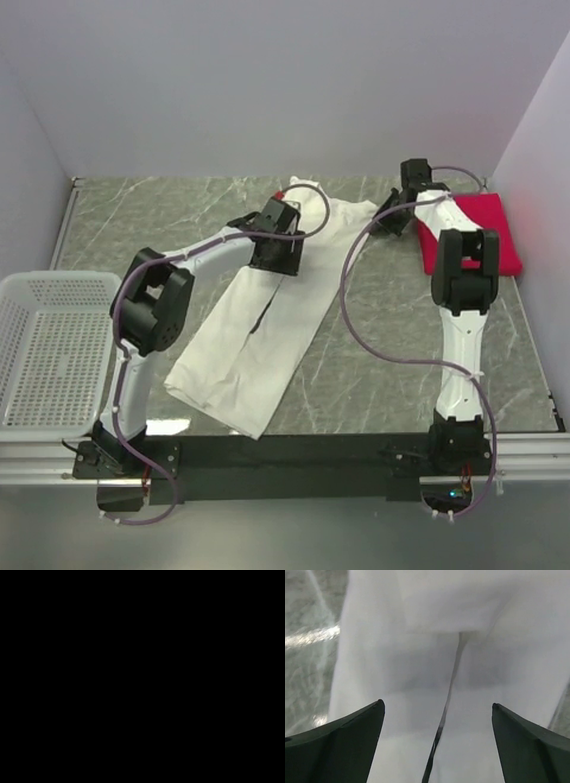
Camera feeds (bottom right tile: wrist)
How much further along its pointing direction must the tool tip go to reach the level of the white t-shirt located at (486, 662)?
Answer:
5.6 centimeters
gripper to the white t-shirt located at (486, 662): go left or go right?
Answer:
Right
